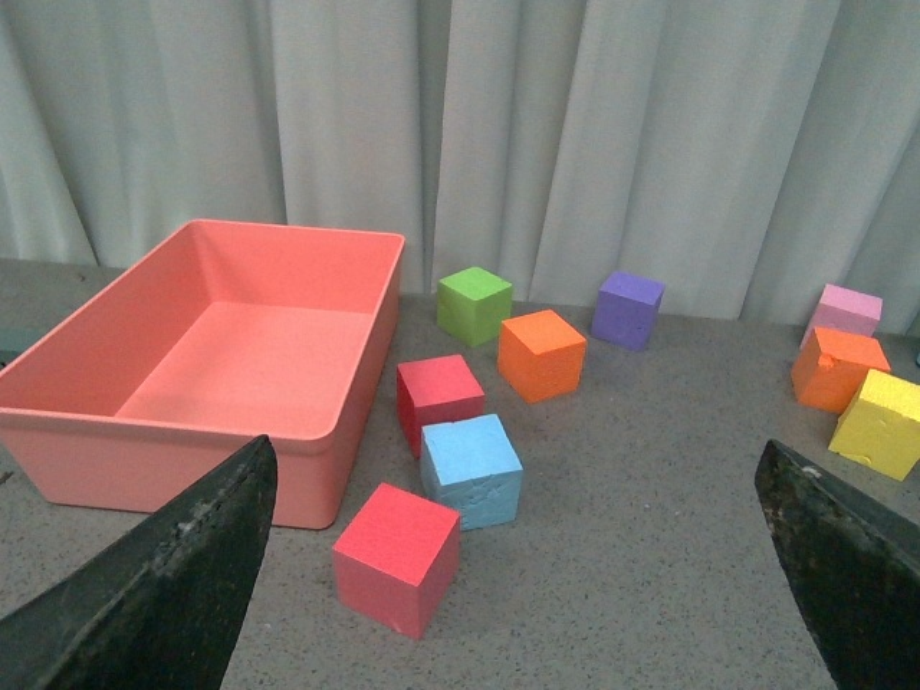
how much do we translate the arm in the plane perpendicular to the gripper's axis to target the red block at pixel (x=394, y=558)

Go 4.8 cm to the left and 20.5 cm down.

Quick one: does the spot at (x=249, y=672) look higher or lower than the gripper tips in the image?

In the image, the spot at (x=249, y=672) appears lower than the gripper tips.

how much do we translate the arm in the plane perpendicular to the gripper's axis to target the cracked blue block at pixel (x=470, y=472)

Go 0.2 cm to the left and 20.5 cm down.

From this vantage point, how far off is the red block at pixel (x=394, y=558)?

Looks like 33.6 cm.

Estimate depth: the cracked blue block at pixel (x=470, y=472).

40.0 cm or so.

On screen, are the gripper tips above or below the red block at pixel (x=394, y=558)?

The gripper tips appear above the red block at pixel (x=394, y=558) in the image.

